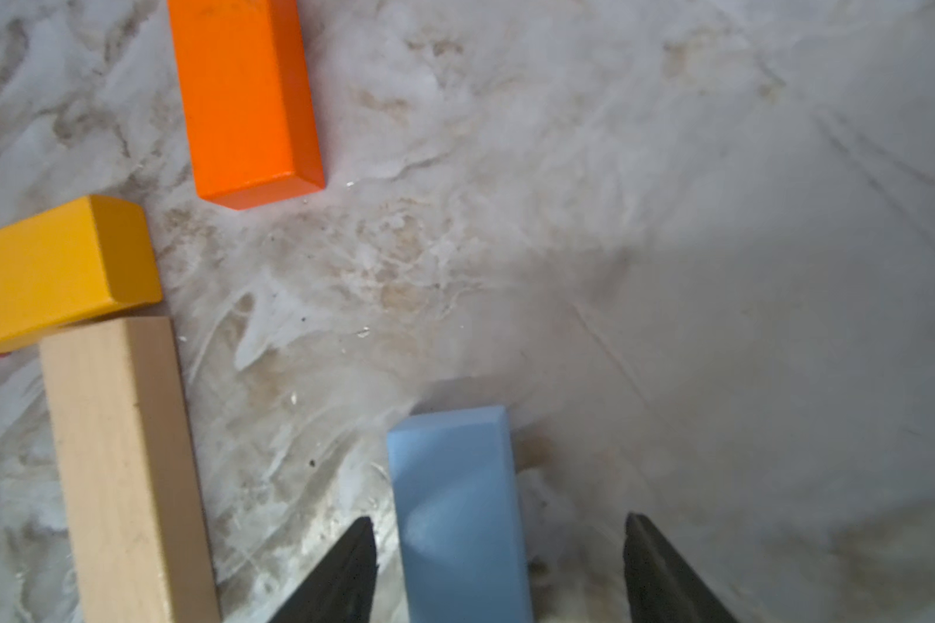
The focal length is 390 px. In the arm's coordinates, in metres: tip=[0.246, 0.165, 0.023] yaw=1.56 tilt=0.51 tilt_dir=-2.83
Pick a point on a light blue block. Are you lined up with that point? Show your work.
Light blue block: at (455, 499)
Where the gripper would land: (504, 537)
Error right in the picture: about -0.011 m
Error up in the picture: about 0.010 m
Picture right, in the arm's axes = (cos(yaw), sin(yaw)) = (cos(1.56), sin(1.56)) = (0.011, 1.000)
Picture up, in the arm's axes = (-sin(yaw), cos(yaw)) = (-1.000, 0.011)
Move = error right * picture right + error up * picture up = -0.011 * (0.011, 1.000) + 0.010 * (-1.000, 0.011) = (-0.010, -0.011) m
New position = tip + move = (0.246, 0.165) + (-0.010, -0.011) = (0.236, 0.154) m
Length of the move = sqrt((-0.010)^2 + (-0.011)^2) = 0.015 m
Lined up (within 0.02 m)? 0.015 < 0.02, so yes
